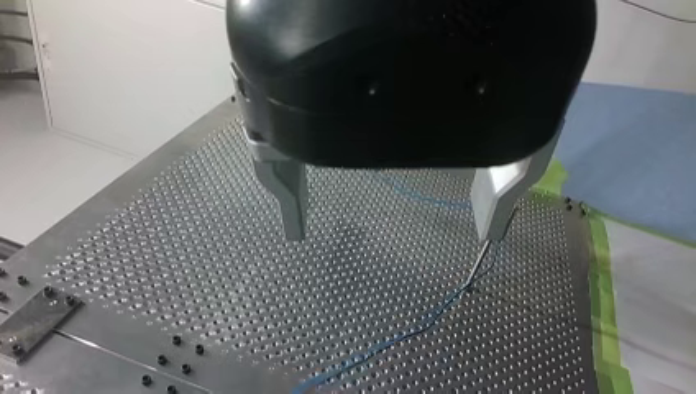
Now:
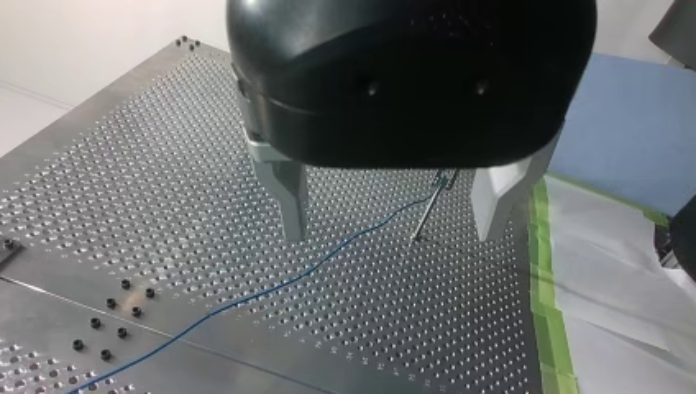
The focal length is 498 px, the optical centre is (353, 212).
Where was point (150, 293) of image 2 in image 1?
[199, 349]
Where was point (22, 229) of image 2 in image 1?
[82, 284]
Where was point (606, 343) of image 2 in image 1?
out of view
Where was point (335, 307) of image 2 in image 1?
[383, 365]
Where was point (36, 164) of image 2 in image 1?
[98, 221]
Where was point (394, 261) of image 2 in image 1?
[445, 315]
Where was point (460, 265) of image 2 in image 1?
[515, 318]
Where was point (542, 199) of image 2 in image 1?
[602, 246]
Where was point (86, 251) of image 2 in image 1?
[140, 307]
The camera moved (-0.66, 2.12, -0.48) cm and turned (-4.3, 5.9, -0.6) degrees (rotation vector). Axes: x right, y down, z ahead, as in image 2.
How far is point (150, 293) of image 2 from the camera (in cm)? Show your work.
Same point in image 1: (199, 349)
Lens distortion: small
Without the rotation = (199, 349) rotated by (4.3, -5.9, 0.6) degrees = (143, 312)
Shift in y = 312 − 293 = 19 px
Pixels from centre = 312 − 212 = 100 px
Depth = (focal length × move down − pixels from centre × move ahead) ÷ shift = (498 × 2.12 − 100 × (-0.48)) ÷ 19 = (1055.76 − (-48)) ÷ 19 = 1103.76 ÷ 19 = 58.1 cm
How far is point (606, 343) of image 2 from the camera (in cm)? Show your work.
Same point in image 1: out of view, so can't triangulate
Depth ≈ 74.8 cm
